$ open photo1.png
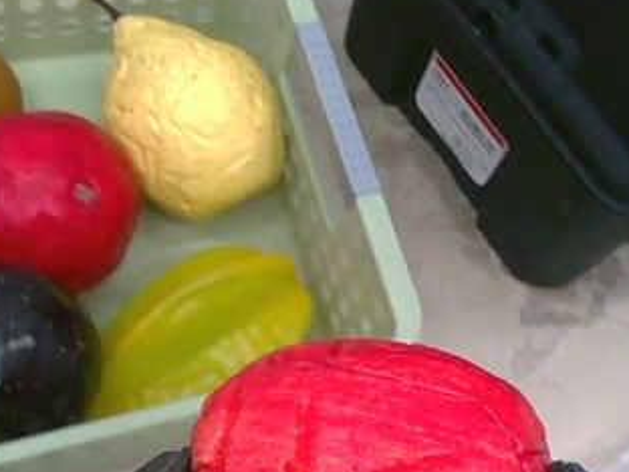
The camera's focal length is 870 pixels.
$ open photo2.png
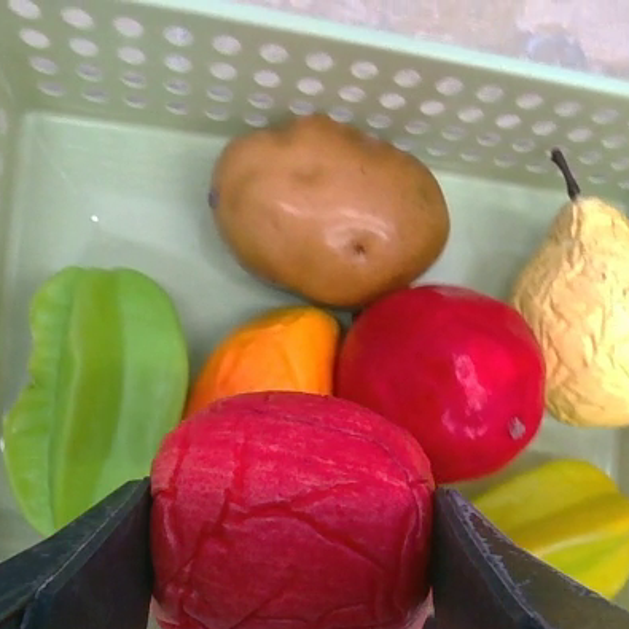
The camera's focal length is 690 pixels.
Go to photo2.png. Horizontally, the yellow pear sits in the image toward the right.
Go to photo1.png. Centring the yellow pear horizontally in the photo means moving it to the right.
